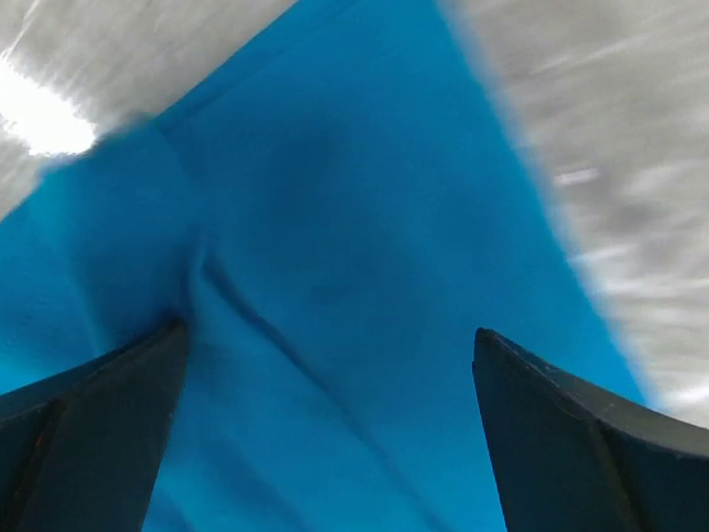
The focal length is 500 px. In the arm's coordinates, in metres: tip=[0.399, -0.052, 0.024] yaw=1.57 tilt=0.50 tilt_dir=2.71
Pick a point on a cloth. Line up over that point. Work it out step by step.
Cloth: at (331, 205)
Spot straight below the gripper: (320, 313)
Error right in the picture ≈ 0.004 m
Error up in the picture ≈ 0.037 m
Picture right, in the arm's axes = (cos(yaw), sin(yaw)) = (cos(1.57), sin(1.57)) = (0.001, 1.000)
Picture up, in the arm's axes = (-sin(yaw), cos(yaw)) = (-1.000, 0.001)
Move = error right × picture right + error up × picture up = 0.004 × (0.001, 1.000) + 0.037 × (-1.000, 0.001) = (-0.037, 0.004) m
New position = tip + move = (0.399, -0.052) + (-0.037, 0.004) = (0.362, -0.048) m
Distance to move = √((-0.037)² + 0.004²) = 0.037 m
Already lined up (within 0.02 m)? 0.037 ≥ 0.02, so no
